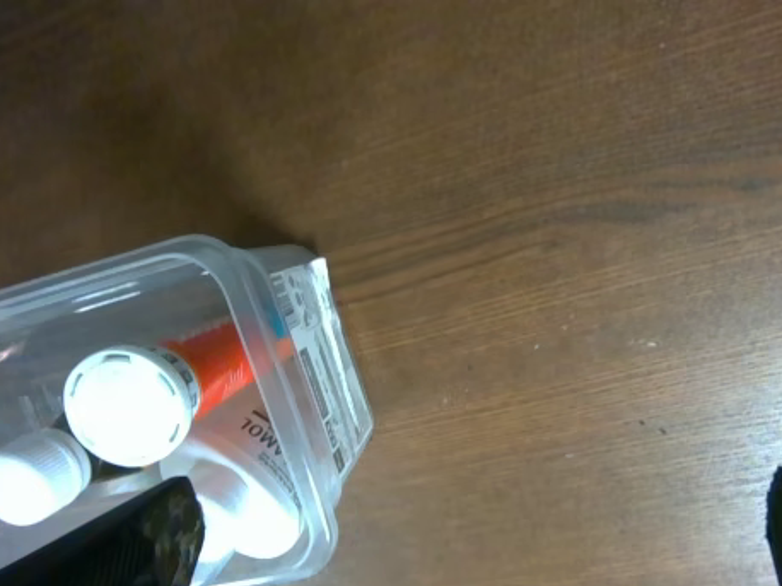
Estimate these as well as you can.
tcp to the container at pixel (7, 342) along the approach axis, how far
In cm, please. Leave out the unit. -> 20.6
The container at pixel (7, 342) sits on which side of the fingers, left or right? -> left
